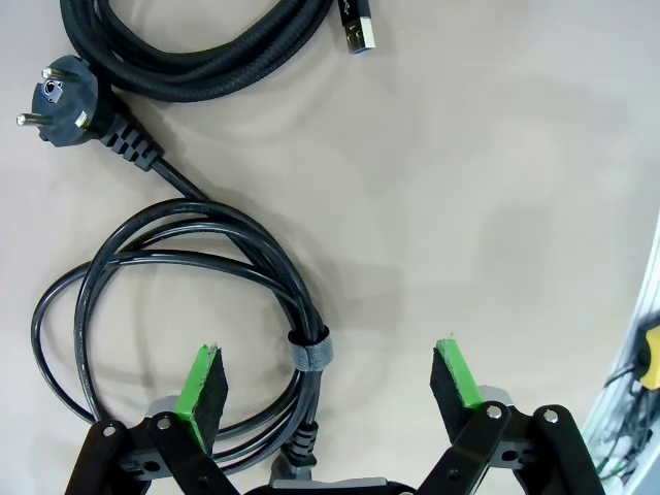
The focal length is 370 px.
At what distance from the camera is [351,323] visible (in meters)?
0.17

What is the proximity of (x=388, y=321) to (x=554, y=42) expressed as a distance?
0.540 feet

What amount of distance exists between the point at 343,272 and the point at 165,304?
3.38 inches

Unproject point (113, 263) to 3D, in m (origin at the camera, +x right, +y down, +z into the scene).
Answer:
(-0.096, 0.004, 0.149)

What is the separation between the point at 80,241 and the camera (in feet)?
0.50

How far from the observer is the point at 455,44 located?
0.459 ft

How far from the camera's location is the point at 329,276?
16.7 cm

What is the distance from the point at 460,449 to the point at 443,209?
0.11 metres

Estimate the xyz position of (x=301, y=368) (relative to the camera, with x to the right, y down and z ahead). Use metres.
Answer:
(-0.012, 0.049, 0.156)

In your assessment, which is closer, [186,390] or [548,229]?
[186,390]

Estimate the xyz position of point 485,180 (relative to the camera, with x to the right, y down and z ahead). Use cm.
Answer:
(7.2, -3.4, 15.9)

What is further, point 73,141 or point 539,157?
point 539,157

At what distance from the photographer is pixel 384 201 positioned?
15.9 centimetres

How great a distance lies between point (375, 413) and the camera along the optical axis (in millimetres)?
194

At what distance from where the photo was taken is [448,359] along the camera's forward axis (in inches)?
4.86

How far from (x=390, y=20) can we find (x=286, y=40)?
0.05 meters

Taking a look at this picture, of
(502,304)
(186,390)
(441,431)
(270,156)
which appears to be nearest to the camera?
(186,390)

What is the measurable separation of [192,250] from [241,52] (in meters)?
0.09

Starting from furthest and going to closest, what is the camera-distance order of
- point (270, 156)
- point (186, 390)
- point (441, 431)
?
point (441, 431) > point (270, 156) > point (186, 390)

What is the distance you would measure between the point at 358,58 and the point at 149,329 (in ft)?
0.52

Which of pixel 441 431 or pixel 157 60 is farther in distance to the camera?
pixel 441 431

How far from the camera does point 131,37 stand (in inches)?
4.68

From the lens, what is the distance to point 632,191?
0.546 feet
